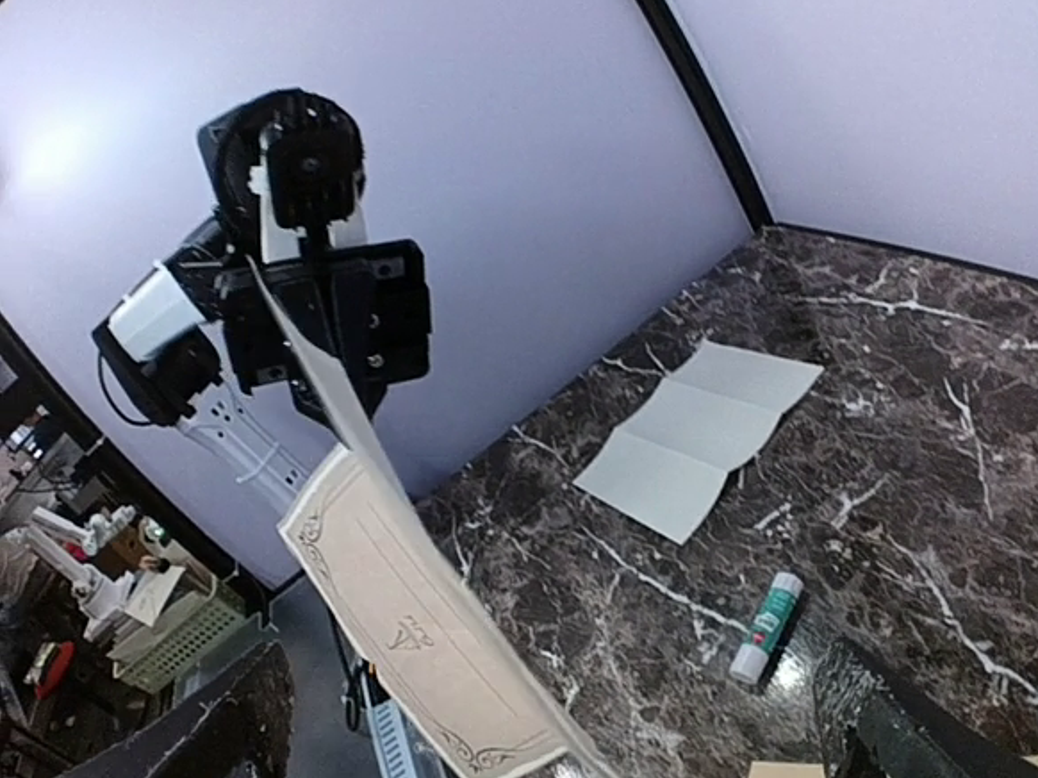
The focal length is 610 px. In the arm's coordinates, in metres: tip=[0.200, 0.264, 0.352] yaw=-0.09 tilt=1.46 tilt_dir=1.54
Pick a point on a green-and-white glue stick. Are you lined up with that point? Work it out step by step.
Green-and-white glue stick: at (769, 621)
Spot straight below the gripper: below the image
Offset right in the image ~ 0.002 m
Offset up in the image ~ 0.196 m
Image right, in the arm's axes = (cos(yaw), sin(yaw)) = (cos(-0.09), sin(-0.09)) = (0.996, -0.090)
Image up, in the arm's axes = (-sin(yaw), cos(yaw)) = (0.090, 0.996)
Move = offset right * image right + offset up * image up = 0.002 * (0.996, -0.090) + 0.196 * (0.090, 0.996) = (0.020, 0.195) m
Goal = tip + move = (0.200, 0.264) + (0.020, 0.195) = (0.220, 0.459) m
Length of the move = sqrt(0.020**2 + 0.195**2) = 0.196 m
Lined up (within 0.02 m)? 0.196 >= 0.02, so no
